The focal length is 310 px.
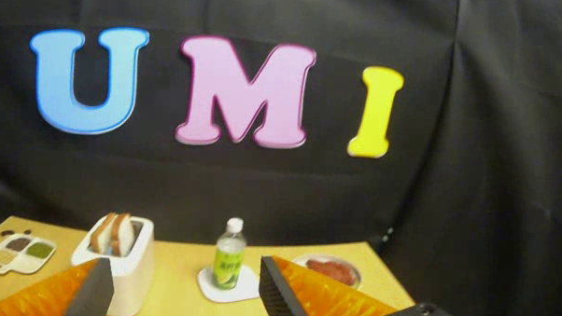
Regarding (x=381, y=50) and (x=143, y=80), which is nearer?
(x=143, y=80)

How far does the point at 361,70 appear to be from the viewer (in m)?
0.838

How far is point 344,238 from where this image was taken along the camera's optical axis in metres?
1.035

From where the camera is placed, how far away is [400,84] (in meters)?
0.888

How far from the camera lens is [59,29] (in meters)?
0.575

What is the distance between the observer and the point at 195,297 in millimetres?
599

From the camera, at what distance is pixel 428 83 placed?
919 mm

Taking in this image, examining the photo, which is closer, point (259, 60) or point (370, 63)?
point (259, 60)

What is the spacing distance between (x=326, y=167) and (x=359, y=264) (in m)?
0.340

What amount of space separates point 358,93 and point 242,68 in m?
0.349

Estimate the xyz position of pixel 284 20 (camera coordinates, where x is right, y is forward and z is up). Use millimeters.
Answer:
(30, 732, 410)

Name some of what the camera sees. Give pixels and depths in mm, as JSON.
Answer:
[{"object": "green bottle", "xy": [229, 255], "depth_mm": 595}, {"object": "divided sauce dish", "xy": [21, 252], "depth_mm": 539}, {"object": "white toaster", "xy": [119, 263], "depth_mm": 452}]

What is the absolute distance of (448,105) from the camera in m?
0.946

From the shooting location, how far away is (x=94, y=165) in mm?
732

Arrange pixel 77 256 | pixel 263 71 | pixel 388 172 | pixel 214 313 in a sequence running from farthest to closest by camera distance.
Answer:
pixel 388 172 → pixel 263 71 → pixel 214 313 → pixel 77 256

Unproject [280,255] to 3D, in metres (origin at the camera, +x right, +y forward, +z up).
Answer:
(0.012, 0.840, -0.319)

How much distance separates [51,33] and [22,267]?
71.3 cm

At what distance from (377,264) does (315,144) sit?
0.441m
